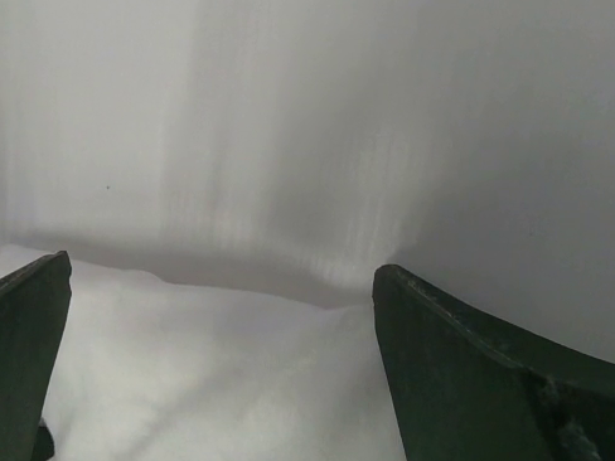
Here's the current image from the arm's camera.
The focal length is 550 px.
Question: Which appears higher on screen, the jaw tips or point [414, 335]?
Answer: The jaw tips.

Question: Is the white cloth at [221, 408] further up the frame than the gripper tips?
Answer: No.

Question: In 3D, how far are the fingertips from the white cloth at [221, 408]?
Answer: 5.0 cm.

